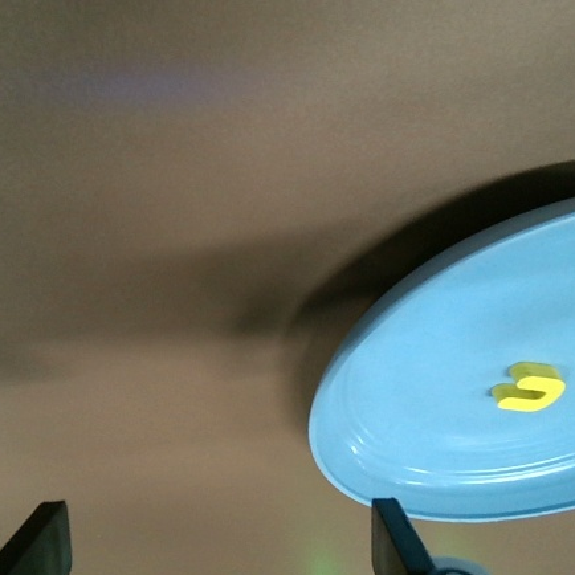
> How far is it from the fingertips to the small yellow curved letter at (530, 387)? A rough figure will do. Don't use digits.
Fourteen centimetres
